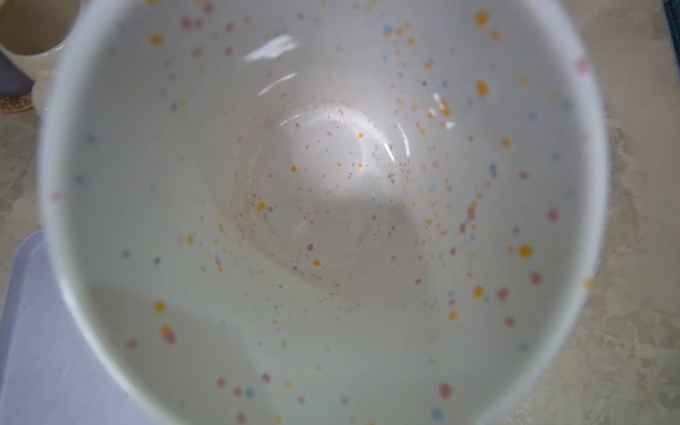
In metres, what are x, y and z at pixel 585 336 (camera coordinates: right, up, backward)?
(0.238, -0.112, -0.261)

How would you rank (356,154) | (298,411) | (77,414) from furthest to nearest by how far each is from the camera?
(77,414) → (356,154) → (298,411)

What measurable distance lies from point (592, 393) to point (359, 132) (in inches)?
12.96

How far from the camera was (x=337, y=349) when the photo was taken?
70 mm

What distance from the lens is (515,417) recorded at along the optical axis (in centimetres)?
24.9

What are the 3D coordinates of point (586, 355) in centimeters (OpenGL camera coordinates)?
(23.6, -12.9, -25.8)

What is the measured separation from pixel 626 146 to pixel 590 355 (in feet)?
0.704

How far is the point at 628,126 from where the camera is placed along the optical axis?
0.298 meters

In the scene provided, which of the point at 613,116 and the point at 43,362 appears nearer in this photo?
the point at 43,362

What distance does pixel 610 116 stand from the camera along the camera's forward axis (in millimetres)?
300

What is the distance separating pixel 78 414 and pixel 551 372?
1.506 feet

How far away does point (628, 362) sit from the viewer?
0.258 metres

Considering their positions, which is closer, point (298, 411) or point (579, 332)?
point (298, 411)

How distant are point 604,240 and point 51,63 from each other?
55.2cm

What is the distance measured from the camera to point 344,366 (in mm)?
66

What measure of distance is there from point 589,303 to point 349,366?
320 millimetres

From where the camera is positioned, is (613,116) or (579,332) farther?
(613,116)

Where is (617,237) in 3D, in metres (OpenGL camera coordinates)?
(0.287, -0.024, -0.277)

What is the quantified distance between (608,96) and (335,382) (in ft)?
1.395

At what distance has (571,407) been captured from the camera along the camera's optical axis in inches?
9.87

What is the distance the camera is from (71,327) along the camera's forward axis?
0.259 metres

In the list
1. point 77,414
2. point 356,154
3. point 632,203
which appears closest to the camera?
point 356,154

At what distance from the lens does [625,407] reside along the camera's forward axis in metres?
0.251
